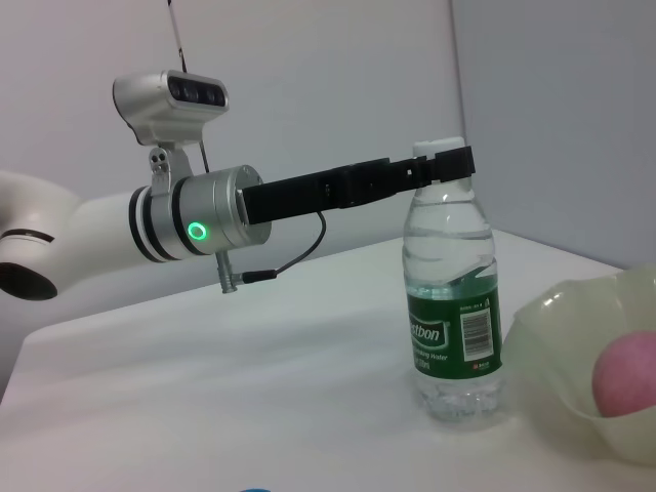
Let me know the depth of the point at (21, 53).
69.4 cm.
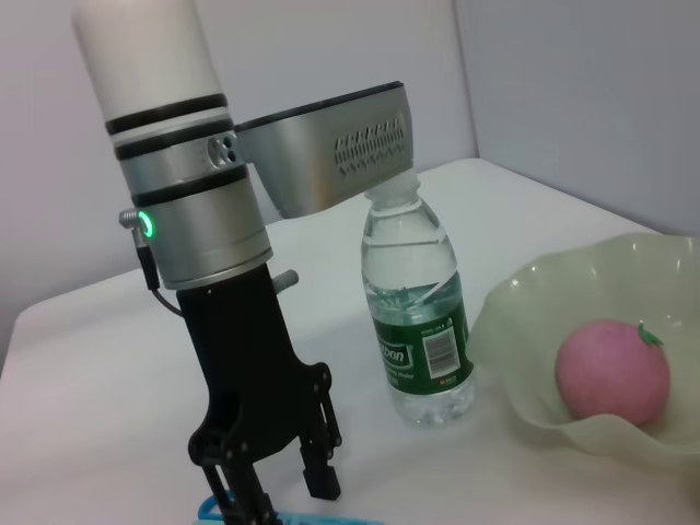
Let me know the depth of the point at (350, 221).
78.5 cm.
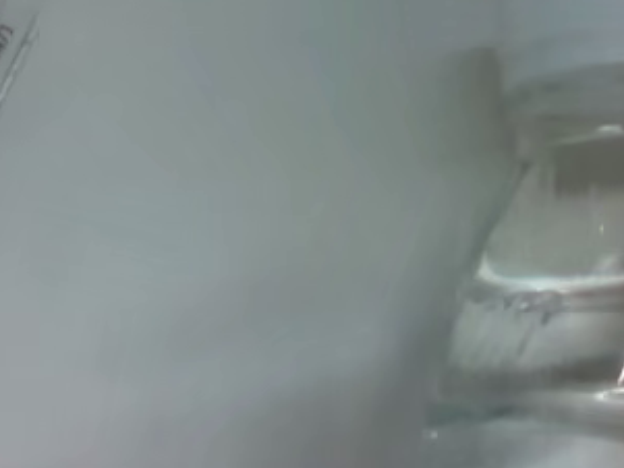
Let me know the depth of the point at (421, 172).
20.3 cm.
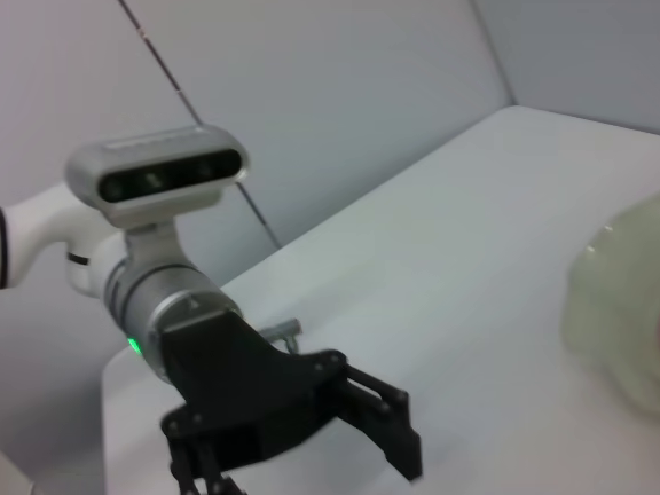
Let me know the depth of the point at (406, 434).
32.4 cm.
